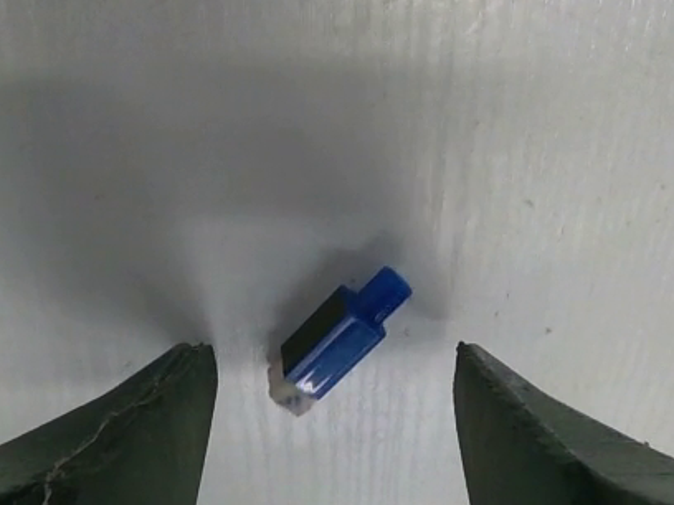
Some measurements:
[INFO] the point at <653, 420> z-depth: 18.3 cm
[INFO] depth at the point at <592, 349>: 16.9 cm
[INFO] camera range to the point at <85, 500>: 7.4 cm
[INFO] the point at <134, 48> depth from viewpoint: 12.3 cm
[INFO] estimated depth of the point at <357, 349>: 14.4 cm
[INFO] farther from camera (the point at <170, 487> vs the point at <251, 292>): The point at <251, 292>
